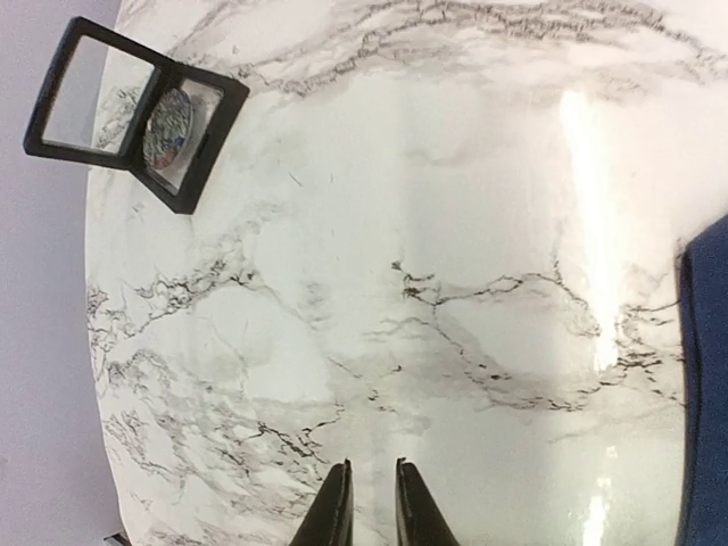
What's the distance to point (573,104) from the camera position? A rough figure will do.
103 mm.
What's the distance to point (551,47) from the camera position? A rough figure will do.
105 mm.
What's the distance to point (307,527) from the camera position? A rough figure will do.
63 mm.
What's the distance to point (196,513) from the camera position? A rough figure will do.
179 mm.
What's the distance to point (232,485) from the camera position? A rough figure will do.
164 mm.
